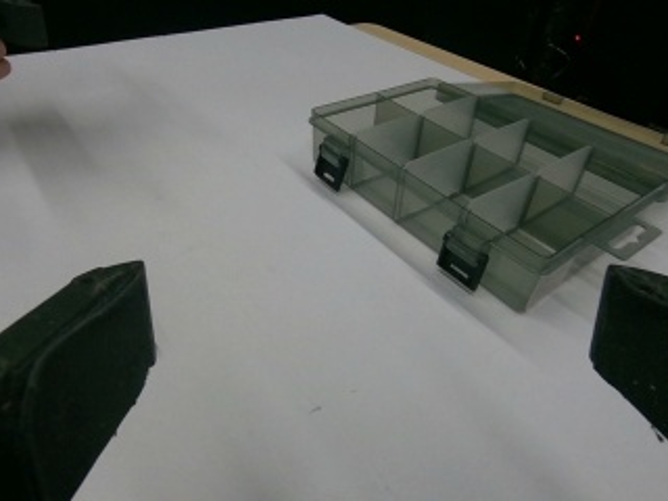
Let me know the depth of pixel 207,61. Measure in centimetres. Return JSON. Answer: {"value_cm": 51.0}
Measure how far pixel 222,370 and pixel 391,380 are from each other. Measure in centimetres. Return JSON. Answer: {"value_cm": 7.7}
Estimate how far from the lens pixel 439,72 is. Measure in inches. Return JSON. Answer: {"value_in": 20.4}
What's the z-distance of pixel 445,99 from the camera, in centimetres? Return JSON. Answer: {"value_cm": 38.6}
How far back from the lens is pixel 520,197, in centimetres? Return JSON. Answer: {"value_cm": 26.9}
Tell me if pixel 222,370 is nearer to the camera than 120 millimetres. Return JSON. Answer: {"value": false}
